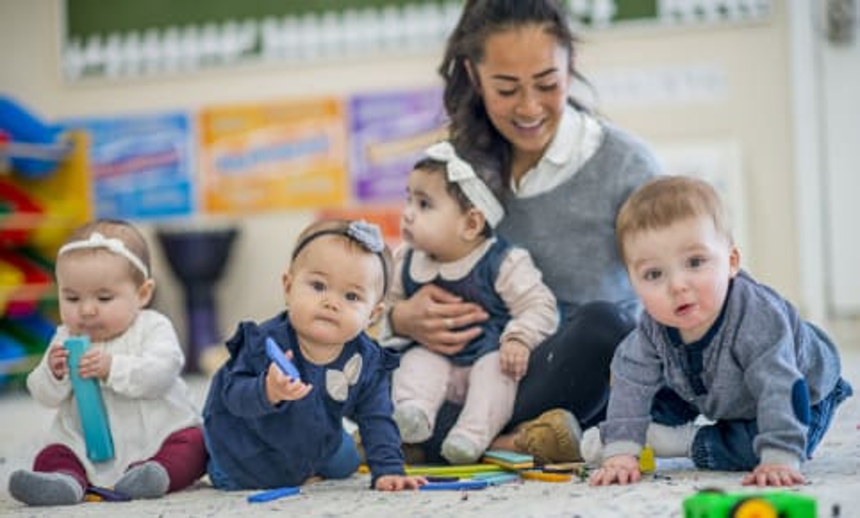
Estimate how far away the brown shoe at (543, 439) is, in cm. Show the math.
Edges: (512, 437), (581, 437)
Physical size across the view ≈ 8.7 cm
Size in pixels = 581 − 512 = 69 px
Focal length ≈ 1940 px
Depth = focal length × physical size ÷ size in pixels = 1940 × 8.7 ÷ 69 = 244.6 cm
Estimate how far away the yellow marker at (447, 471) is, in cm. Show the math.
Edges: (406, 472), (501, 469)
Physical size across the view ≈ 12.1 cm
Size in pixels = √((501 − 406)² + (472 − 469)²) = 95 px
Depth = focal length × physical size ÷ size in pixels = 1940 × 12.1 ÷ 95 = 247.1 cm
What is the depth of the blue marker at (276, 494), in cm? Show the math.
Edges: (246, 500), (300, 489)
Physical size across the view ≈ 6.5 cm
Size in pixels = √((300 − 246)² + (500 − 489)²) = 55 px
Depth = focal length × physical size ÷ size in pixels = 1940 × 6.5 ÷ 55 = 229.3 cm
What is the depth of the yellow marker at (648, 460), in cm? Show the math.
Edges: (645, 446), (648, 474)
Physical size across the view ≈ 3.5 cm
Size in pixels = √((648 − 645)² + (474 − 446)²) = 28 px
Depth = focal length × physical size ÷ size in pixels = 1940 × 3.5 ÷ 28 = 242.5 cm
